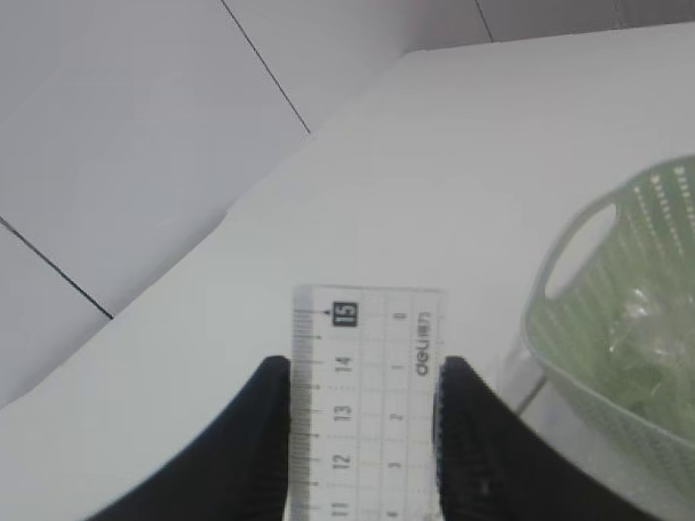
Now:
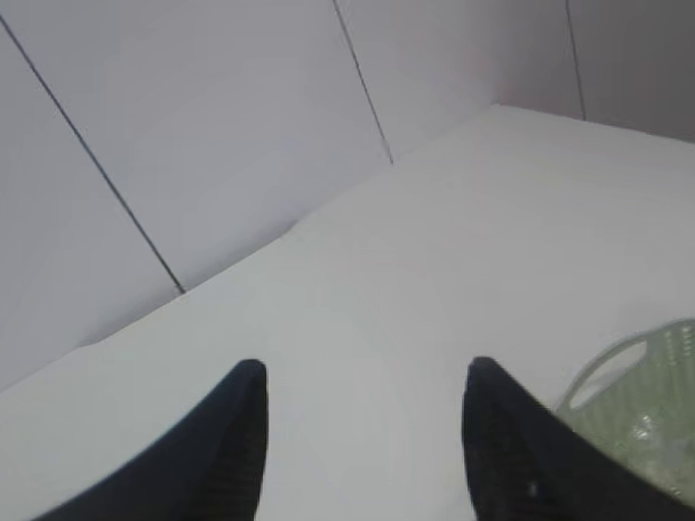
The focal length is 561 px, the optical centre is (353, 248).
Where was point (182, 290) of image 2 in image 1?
[109, 316]
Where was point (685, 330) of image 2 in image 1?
[655, 180]
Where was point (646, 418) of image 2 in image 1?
[638, 292]
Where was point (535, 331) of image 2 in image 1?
[493, 250]
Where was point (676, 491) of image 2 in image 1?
[694, 364]
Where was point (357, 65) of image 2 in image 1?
[245, 34]
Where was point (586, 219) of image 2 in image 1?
[520, 127]
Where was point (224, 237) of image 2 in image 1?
[144, 251]
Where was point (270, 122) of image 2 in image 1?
[164, 113]
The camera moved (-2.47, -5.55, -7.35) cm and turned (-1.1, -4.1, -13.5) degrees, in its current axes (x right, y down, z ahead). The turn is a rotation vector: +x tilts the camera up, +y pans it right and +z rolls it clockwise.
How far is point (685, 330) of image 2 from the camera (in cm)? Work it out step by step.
Match in image 1: (655, 180)
Lens distortion: small
Corrected for the turn = (655, 180) rotated by (1.1, 4.1, 13.5) degrees = (718, 247)
Shift in y = 247 - 330 = -83 px
Pixels from centre = 247 - 248 = -1 px
Depth = (focal length × move down - pixels from centre × move ahead) / shift = (561 × (-5.55) - (-1) × (-7.35)) / (-83) = (-3113.55 - 7.35) / (-83) = -3120.9 / (-83) = 37.6 cm
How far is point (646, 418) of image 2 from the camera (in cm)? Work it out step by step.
Match in image 1: (638, 292)
Lens distortion: small
Corrected for the turn = (638, 292) rotated by (1.1, 4.1, 13.5) degrees = (671, 355)
Shift in y = 355 - 418 = -63 px
Pixels from centre = 355 - 248 = 107 px
Depth = (focal length × move down - pixels from centre × move ahead) / shift = (561 × (-5.55) - 107 × (-7.35)) / (-63) = (-3113.55 - (-786.45)) / (-63) = -2327.1 / (-63) = 36.9 cm
